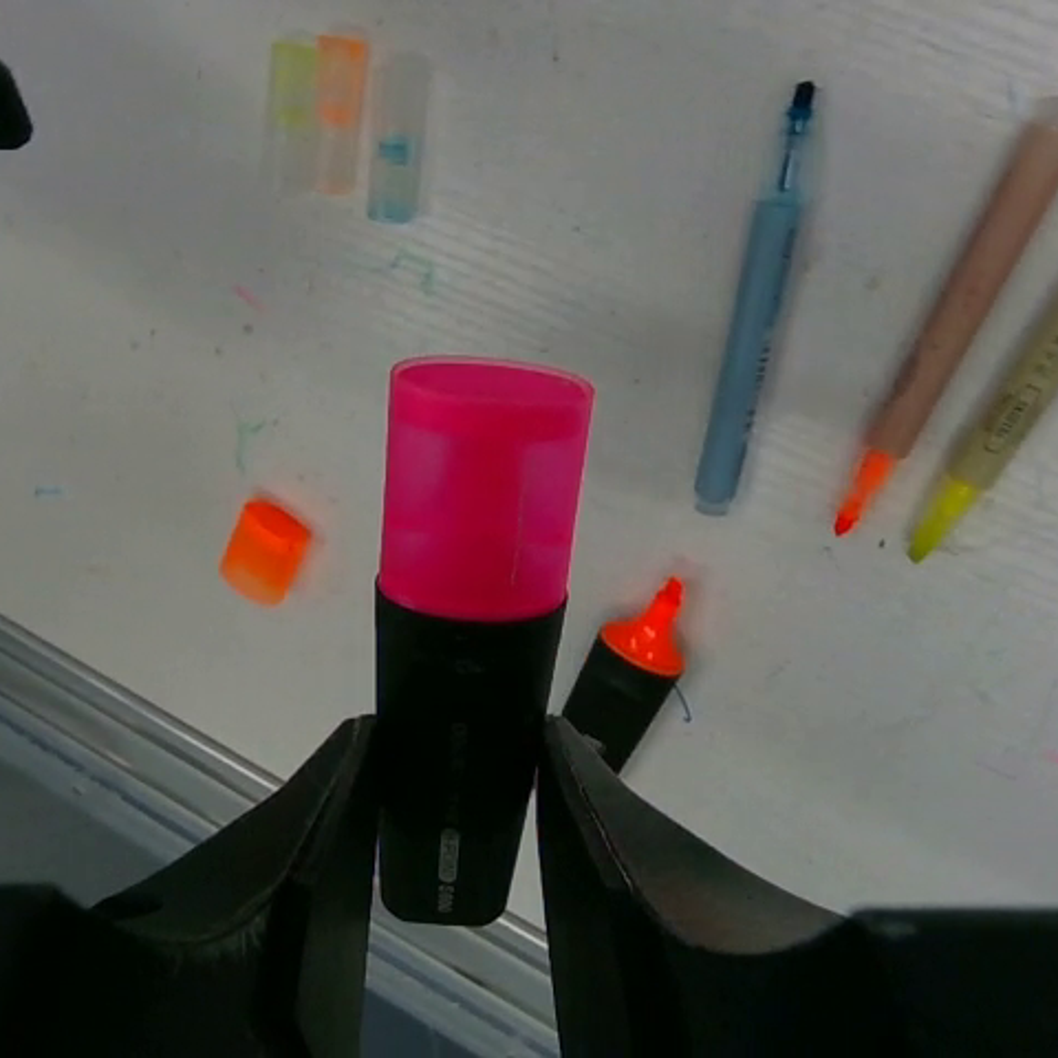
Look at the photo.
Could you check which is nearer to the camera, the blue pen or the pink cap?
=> the pink cap
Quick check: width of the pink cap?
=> approximately 25 millimetres
